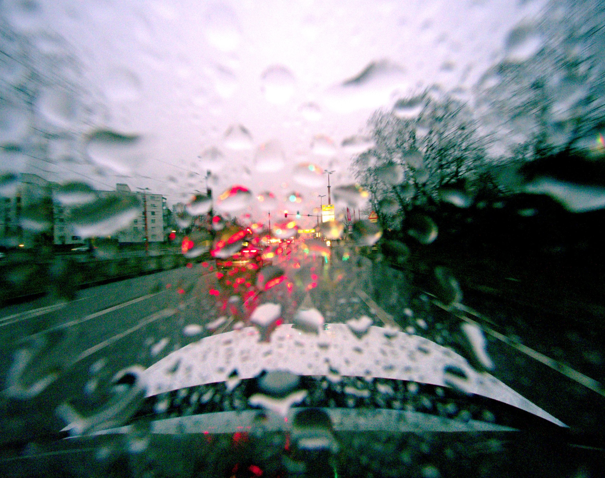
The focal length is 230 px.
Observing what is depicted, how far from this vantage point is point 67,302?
5740 mm

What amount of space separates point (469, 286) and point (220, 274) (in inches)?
326

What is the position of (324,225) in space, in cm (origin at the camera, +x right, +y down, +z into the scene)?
(311, -204, 3918)

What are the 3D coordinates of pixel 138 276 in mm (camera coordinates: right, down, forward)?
(-7276, 1652, 9785)

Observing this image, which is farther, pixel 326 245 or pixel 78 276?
pixel 326 245

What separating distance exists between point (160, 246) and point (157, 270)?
71.9 metres

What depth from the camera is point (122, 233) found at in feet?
245

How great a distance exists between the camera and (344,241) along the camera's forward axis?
37.9 metres

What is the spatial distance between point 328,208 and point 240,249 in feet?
99.5

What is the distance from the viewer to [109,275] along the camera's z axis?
351 inches

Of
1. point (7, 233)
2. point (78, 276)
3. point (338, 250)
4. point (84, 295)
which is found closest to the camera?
point (84, 295)

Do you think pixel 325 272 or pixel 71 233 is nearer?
pixel 325 272

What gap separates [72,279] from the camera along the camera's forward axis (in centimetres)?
842

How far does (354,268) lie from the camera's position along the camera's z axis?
37.4 meters

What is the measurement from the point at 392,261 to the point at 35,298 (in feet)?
45.8

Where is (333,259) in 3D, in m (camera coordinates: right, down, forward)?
(4.57, 3.55, 37.97)

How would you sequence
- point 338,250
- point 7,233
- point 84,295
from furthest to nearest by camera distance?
point 7,233 → point 338,250 → point 84,295

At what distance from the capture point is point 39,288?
6871 mm

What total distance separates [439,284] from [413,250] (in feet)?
31.6

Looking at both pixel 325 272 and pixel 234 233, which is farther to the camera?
pixel 325 272

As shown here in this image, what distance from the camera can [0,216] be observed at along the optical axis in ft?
208

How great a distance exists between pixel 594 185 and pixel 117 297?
19.4 meters

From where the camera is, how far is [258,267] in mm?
8883
